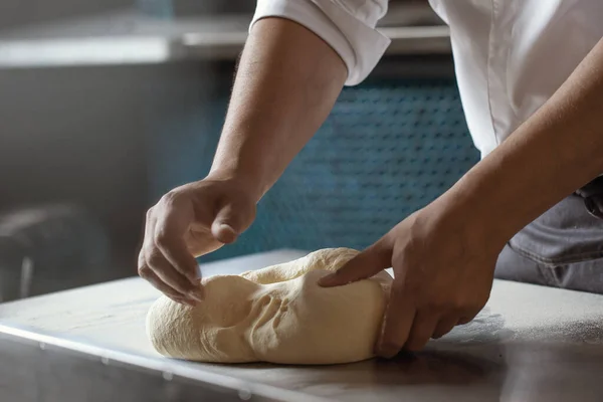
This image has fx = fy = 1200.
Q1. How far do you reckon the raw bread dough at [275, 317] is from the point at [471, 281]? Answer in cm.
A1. about 20.8 centimetres

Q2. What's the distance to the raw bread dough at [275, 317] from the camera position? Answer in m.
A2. about 1.265 metres

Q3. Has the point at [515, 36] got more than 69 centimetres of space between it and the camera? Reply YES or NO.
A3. YES

